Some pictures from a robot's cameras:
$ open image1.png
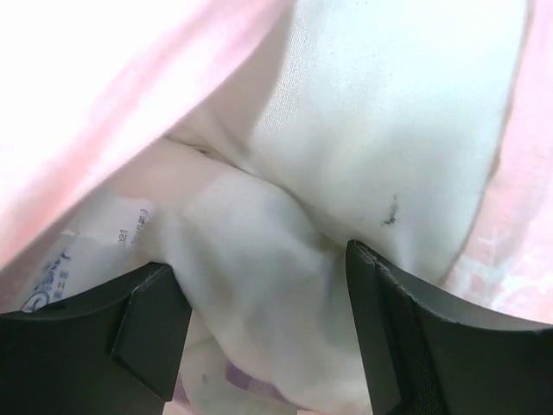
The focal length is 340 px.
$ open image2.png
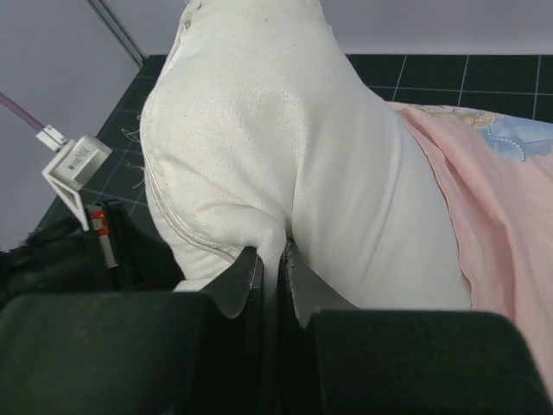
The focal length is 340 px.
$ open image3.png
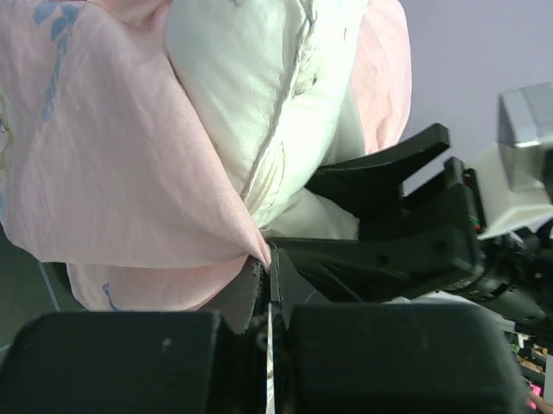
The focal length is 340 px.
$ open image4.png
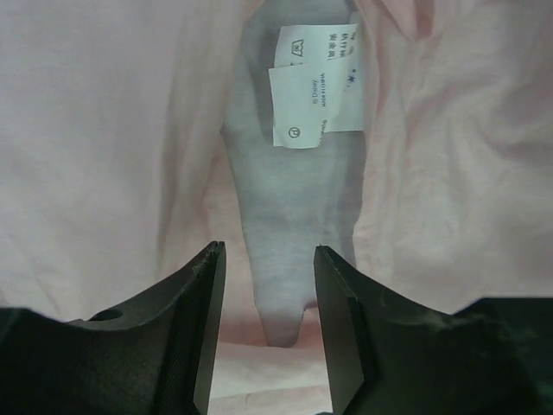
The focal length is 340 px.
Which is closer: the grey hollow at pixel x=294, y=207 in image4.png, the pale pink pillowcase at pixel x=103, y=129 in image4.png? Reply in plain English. The pale pink pillowcase, I think.
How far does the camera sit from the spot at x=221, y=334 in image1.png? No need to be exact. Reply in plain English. Approximately 152mm.
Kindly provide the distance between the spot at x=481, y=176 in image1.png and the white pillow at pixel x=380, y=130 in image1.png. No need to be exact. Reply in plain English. It comes to 48mm.
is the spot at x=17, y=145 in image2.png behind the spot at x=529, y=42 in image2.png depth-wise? Yes.
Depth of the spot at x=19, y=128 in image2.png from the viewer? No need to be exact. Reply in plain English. Approximately 697mm.
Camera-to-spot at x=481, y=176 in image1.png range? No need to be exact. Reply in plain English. Close to 140mm.
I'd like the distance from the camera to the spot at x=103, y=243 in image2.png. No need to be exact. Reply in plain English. Its depth is about 268mm.
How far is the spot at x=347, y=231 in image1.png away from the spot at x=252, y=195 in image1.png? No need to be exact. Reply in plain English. Close to 45mm.
